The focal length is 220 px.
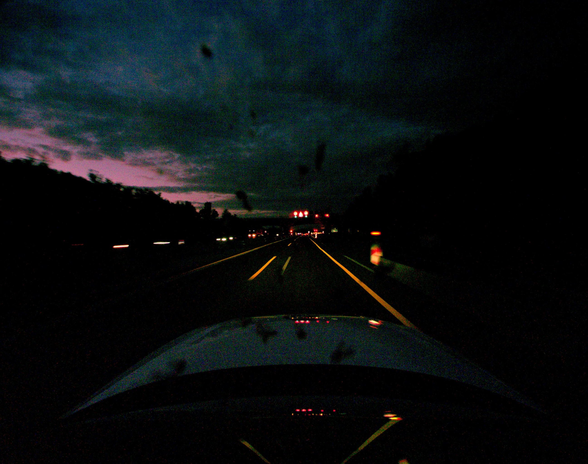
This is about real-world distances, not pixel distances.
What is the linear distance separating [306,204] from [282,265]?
6614 cm

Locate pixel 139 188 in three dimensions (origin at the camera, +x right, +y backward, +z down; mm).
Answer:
(-35847, -49642, -9395)

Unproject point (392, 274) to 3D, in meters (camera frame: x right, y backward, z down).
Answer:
(3.00, -7.02, 1.37)

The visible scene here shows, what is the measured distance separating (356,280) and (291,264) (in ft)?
14.2

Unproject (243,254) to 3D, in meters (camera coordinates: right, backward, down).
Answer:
(-3.86, -15.48, 1.70)

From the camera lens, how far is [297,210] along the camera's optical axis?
7591cm

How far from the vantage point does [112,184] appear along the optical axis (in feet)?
157

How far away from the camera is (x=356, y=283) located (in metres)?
6.53

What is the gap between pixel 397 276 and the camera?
6648 millimetres

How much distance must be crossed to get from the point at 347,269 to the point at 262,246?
17267mm

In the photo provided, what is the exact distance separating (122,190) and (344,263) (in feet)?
201

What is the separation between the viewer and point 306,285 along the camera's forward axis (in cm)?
634

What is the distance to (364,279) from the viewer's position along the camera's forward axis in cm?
694

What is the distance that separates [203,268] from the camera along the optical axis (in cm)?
984

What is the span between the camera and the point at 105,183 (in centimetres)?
4749

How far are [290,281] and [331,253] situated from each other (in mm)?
8934

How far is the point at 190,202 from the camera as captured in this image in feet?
258

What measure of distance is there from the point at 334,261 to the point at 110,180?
58220 mm
